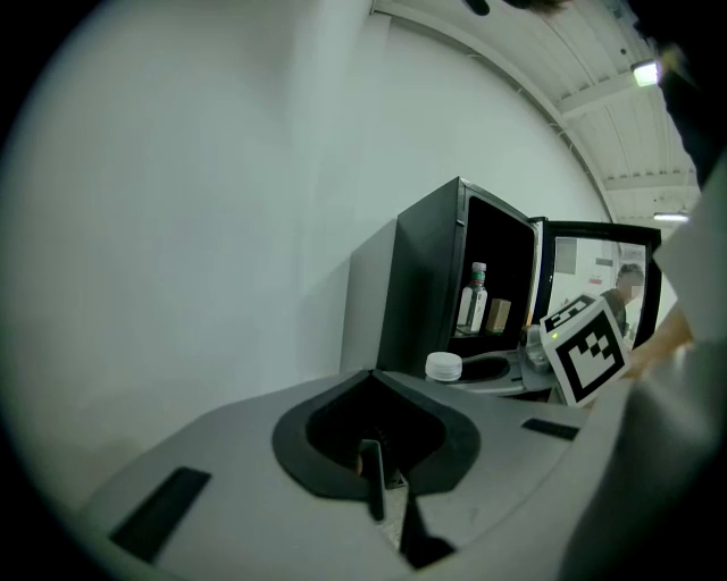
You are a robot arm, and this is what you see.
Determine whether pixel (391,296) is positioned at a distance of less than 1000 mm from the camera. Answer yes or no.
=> Yes
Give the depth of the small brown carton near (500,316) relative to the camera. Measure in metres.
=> About 0.462 m
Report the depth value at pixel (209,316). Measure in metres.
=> About 0.464 m
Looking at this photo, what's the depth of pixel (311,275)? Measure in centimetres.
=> About 54.8 cm
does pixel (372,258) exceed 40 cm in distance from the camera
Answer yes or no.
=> Yes
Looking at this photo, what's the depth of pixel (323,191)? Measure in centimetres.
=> About 52.1 cm
